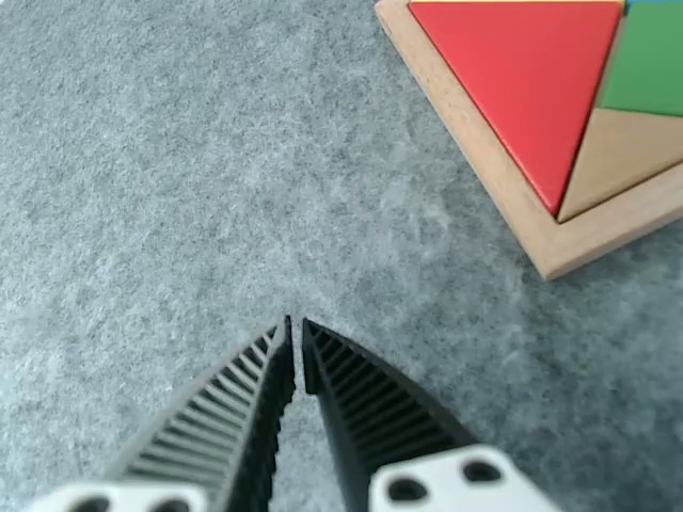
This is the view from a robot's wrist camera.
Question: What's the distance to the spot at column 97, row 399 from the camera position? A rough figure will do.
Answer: 0.18 m

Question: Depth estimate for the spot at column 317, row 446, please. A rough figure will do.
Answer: 0.14 m

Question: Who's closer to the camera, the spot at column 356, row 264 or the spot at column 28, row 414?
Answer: The spot at column 356, row 264

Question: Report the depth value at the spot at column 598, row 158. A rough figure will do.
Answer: 0.12 m

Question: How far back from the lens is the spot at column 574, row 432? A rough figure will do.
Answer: 0.12 m

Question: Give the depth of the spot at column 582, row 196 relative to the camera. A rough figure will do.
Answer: 0.12 m

